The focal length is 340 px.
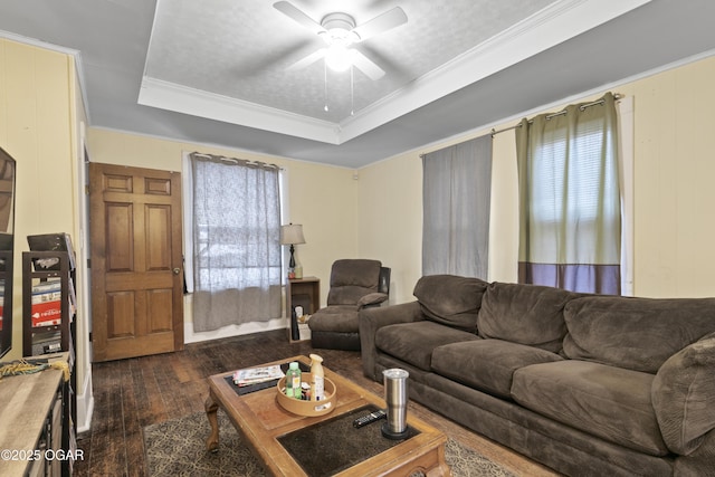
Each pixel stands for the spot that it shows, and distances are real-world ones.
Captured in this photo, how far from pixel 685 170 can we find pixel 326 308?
11.4 ft

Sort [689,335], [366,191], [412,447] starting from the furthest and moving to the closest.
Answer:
[366,191]
[689,335]
[412,447]

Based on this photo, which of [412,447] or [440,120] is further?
[440,120]

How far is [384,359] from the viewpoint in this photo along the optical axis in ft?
9.48

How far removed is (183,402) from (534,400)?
96.8 inches

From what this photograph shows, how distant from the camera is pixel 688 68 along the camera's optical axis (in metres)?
2.35

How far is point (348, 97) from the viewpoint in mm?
3404

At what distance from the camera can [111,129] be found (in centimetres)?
375

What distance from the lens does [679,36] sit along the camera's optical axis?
6.84 feet

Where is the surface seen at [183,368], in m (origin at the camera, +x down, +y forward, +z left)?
(1.29, 3.36, 1.72)

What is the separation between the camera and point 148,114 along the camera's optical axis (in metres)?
3.29

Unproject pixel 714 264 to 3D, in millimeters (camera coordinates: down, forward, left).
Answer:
(172, 2262, -2386)

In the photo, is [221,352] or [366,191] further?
[366,191]

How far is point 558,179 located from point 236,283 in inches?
150

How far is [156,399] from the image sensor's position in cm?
268

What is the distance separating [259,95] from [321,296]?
299 centimetres

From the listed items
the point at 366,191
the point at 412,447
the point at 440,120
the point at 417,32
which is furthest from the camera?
the point at 366,191

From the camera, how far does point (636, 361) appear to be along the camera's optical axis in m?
1.93

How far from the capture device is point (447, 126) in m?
3.67

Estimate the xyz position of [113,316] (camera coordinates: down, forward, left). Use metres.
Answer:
(0.82, 3.57, 2.57)

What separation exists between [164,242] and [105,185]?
81 cm

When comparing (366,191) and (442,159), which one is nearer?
(442,159)

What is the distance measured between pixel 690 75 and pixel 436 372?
273cm
